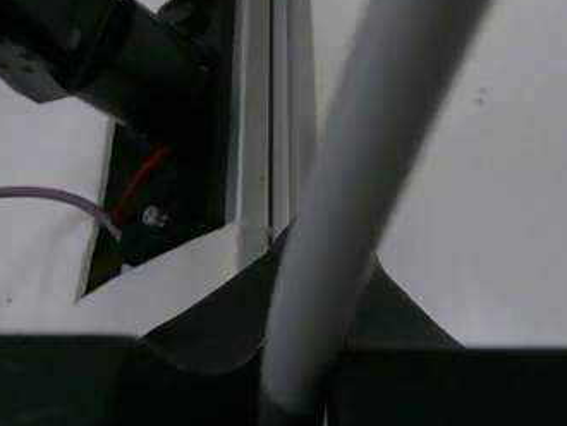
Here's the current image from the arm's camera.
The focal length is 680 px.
Could you check which is nearer to the camera, the spot at pixel (411, 110) or the spot at pixel (128, 105)?
Answer:
the spot at pixel (411, 110)
Could you check which is nearer to the camera, the spot at pixel (540, 36) or the spot at pixel (425, 71)?
Answer:
the spot at pixel (425, 71)
Could you check which is nearer to the camera, the spot at pixel (258, 186) or the spot at pixel (488, 375)?
Answer:
the spot at pixel (488, 375)
Not the pixel distance, the real one: how far is the spot at pixel (296, 129) from the spot at pixel (411, 110)?
Answer:
0.291 metres
How far off is the spot at pixel (296, 129) from whoever took this picture?
Answer:
0.338 metres
